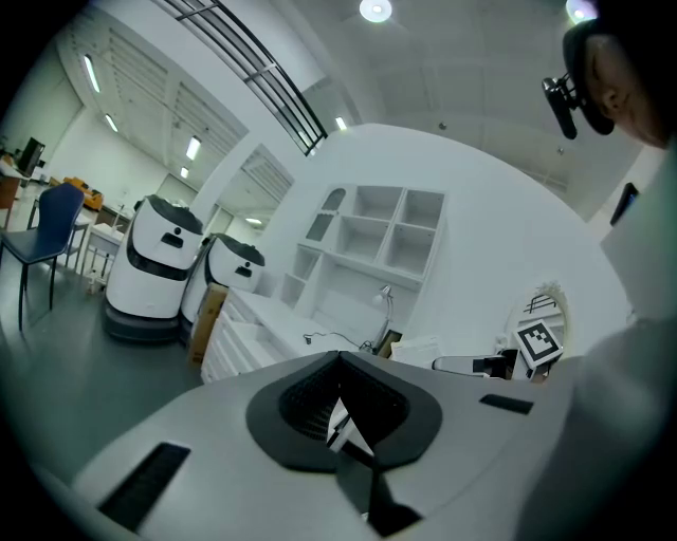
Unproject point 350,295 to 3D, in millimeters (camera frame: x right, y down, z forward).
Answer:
(102, 177, 1189)

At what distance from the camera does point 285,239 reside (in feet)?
6.00

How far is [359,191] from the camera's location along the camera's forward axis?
1.25 metres

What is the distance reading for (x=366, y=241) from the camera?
127.9 centimetres

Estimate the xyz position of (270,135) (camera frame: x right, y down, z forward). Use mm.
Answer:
(-910, -1863, 1692)

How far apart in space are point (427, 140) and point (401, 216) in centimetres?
135.3

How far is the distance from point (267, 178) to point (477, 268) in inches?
137.24

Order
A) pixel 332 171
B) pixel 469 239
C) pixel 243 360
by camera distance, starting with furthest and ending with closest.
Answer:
pixel 332 171, pixel 469 239, pixel 243 360

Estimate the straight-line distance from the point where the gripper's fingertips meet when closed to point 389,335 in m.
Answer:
0.71

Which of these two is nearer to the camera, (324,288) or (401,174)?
(324,288)

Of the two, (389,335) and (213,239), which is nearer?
(389,335)

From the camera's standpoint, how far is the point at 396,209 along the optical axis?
0.98m

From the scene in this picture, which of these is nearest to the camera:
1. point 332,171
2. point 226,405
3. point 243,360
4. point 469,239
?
point 226,405

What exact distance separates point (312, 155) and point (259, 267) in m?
2.18

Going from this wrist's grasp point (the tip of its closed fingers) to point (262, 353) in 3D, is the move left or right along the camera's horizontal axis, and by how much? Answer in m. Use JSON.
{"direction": "left", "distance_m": 0.340}

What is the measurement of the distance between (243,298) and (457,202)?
5.504 feet

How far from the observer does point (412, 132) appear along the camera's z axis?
1538 mm

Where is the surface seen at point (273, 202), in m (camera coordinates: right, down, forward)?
(-1.623, -1.782, 3.730)

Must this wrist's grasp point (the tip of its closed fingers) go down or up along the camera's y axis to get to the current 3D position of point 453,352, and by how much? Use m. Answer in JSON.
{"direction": "down", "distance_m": 0.427}

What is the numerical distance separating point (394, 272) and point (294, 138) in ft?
9.11

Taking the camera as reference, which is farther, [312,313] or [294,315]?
[312,313]

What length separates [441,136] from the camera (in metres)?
1.31

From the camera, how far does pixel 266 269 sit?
180.1 centimetres

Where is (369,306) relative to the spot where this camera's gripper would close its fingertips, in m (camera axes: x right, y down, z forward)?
(0.220, 0.192, 0.980)

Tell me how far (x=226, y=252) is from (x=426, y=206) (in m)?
1.64

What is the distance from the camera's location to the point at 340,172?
5.980 feet

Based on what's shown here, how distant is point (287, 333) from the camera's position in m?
0.68
